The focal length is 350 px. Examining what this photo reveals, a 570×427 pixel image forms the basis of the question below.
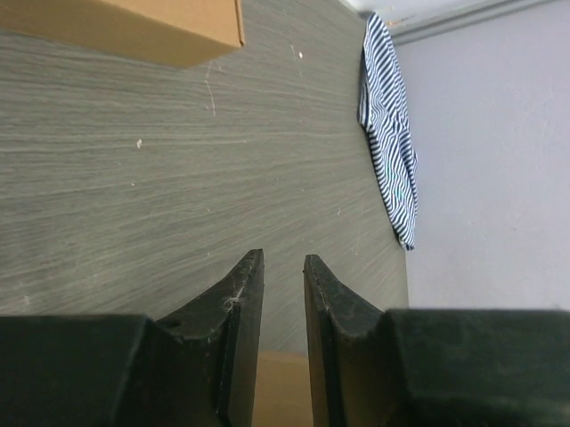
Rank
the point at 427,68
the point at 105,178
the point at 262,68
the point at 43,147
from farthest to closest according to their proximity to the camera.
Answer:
the point at 427,68, the point at 262,68, the point at 105,178, the point at 43,147

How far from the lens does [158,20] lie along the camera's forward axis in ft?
0.58

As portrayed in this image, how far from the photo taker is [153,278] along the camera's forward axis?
0.24 m

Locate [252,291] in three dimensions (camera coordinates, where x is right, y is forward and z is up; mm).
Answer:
(-11, 118, -26)

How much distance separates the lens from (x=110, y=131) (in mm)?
216

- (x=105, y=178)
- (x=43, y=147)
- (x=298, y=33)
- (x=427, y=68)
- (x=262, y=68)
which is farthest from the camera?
(x=427, y=68)

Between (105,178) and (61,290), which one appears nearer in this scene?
(61,290)

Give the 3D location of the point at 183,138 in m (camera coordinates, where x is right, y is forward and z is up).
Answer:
(-0.077, 0.264, 0.058)

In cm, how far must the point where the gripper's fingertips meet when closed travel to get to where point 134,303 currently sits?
12.9

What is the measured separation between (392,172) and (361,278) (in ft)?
0.79

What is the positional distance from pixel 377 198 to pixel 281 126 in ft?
1.03

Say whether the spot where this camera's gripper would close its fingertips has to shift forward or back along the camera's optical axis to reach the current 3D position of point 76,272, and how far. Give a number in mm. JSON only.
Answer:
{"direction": "forward", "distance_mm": 47}

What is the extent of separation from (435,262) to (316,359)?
0.80 meters

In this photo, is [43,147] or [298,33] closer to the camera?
[43,147]

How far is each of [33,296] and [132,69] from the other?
15.0cm

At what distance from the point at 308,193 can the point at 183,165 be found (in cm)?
19.0

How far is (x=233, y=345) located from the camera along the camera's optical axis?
0.270ft

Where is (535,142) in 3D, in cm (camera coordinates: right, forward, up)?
(49.1, 67.5, 14.2)

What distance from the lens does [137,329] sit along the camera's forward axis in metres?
0.04

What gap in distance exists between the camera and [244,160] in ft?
1.06

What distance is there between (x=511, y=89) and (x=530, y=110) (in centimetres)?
5.5

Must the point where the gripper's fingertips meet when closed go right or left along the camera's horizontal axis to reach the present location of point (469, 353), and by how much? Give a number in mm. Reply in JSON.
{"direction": "right", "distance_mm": 20}

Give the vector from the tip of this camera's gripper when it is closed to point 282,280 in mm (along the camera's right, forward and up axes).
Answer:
(0, 221, -52)

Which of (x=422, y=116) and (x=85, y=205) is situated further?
(x=422, y=116)

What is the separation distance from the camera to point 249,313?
11.0cm

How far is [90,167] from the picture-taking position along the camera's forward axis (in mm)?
204

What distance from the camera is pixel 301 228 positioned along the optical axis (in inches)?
15.96
